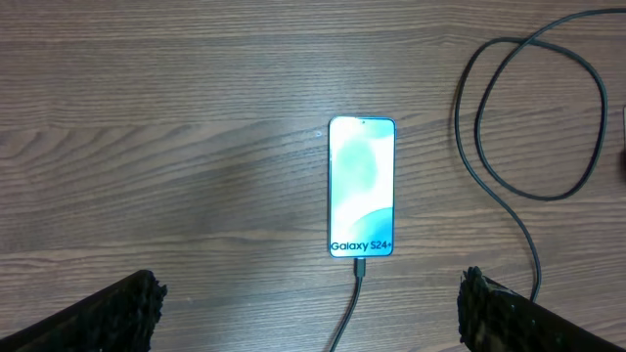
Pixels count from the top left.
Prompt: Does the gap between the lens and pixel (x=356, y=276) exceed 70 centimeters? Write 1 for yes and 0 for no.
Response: 0

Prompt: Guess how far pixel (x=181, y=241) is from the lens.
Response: 34.4 centimeters.

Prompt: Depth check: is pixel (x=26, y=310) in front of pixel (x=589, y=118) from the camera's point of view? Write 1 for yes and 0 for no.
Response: 1

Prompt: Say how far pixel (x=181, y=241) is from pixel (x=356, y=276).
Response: 19.9 centimeters.

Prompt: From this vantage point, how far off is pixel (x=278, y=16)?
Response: 34.7 centimeters.

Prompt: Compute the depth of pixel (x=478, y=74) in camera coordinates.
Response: 38.0 centimeters.

